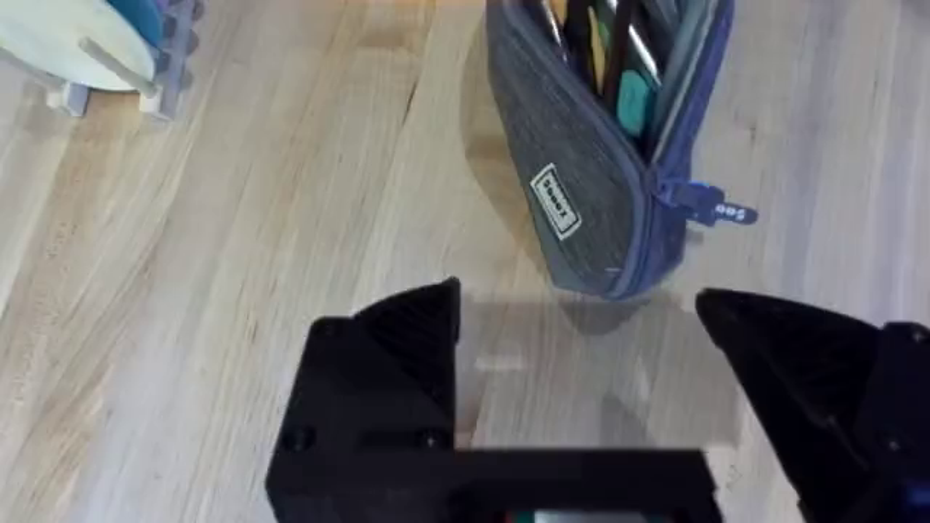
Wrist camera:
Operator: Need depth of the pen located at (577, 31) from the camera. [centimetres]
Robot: 30.6 cm
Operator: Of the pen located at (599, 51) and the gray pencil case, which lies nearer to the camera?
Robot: the gray pencil case
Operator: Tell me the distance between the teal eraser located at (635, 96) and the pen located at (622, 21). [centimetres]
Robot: 4.5 cm
